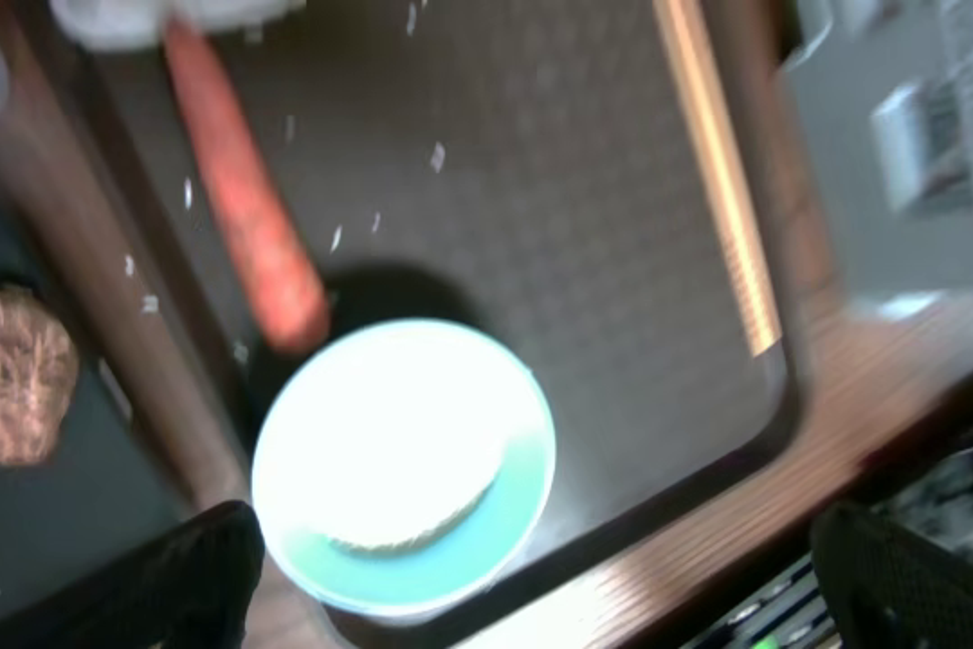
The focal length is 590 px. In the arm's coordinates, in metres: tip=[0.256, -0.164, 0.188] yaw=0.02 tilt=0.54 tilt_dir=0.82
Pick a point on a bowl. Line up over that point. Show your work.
Bowl: at (411, 583)
Where the gripper would land: (385, 372)
Error right in the picture ≈ 0.009 m
Error up in the picture ≈ -0.092 m
Picture right, in the arm's axes = (cos(yaw), sin(yaw)) = (cos(0.02), sin(0.02)) = (1.000, 0.020)
Picture up, in the arm's axes = (-sin(yaw), cos(yaw)) = (-0.020, 1.000)
Move = error right × picture right + error up × picture up = 0.009 × (1.000, 0.020) + (-0.092) × (-0.020, 1.000) = (0.011, -0.092) m
Goal = tip + move = (0.256, -0.164) + (0.011, -0.092) = (0.267, -0.256) m
Distance to move = √(0.011² + (-0.092)²) = 0.093 m
Lined up before the move (within 0.02 m)? 0.093 ≥ 0.02, so no
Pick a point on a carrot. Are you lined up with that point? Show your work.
Carrot: at (281, 287)
Where the gripper would land: (385, 372)
Error right in the picture ≈ -0.040 m
Error up in the picture ≈ 0.037 m
Picture right, in the arm's axes = (cos(yaw), sin(yaw)) = (cos(0.02), sin(0.02)) = (1.000, 0.020)
Picture up, in the arm's axes = (-sin(yaw), cos(yaw)) = (-0.020, 1.000)
Move = error right × picture right + error up × picture up = -0.040 × (1.000, 0.020) + 0.037 × (-0.020, 1.000) = (-0.041, 0.036) m
Goal = tip + move = (0.256, -0.164) + (-0.041, 0.036) = (0.215, -0.128) m
Distance to move = √((-0.041)² + 0.036²) = 0.055 m
Lined up (within 0.02 m)? 0.055 ≥ 0.02, so no
